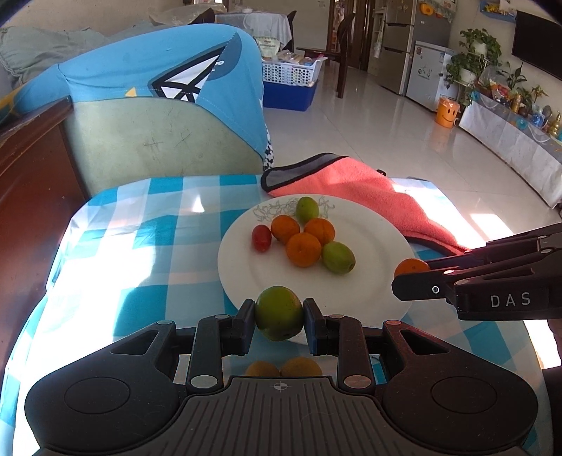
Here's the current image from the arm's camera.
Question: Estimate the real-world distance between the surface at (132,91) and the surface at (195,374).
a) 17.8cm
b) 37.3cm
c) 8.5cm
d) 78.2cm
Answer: b) 37.3cm

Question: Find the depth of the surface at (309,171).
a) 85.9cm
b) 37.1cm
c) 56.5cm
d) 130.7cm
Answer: b) 37.1cm

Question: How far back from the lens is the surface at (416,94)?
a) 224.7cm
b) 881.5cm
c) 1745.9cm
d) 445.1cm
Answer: a) 224.7cm

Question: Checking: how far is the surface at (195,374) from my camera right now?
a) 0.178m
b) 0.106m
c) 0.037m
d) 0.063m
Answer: d) 0.063m

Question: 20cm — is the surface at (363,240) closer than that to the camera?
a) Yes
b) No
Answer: b) No

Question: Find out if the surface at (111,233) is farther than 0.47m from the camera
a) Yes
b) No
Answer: b) No

